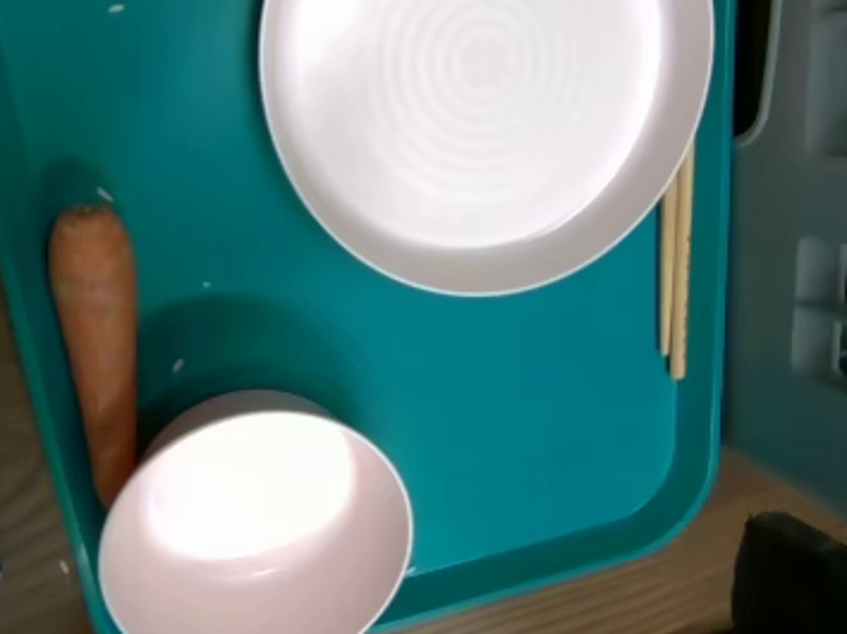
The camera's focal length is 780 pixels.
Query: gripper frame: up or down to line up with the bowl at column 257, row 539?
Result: It's down in the gripper's frame.
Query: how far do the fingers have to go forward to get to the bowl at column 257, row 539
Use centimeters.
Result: About 17.9 cm, forward only.
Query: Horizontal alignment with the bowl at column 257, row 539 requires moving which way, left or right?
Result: Should be left.
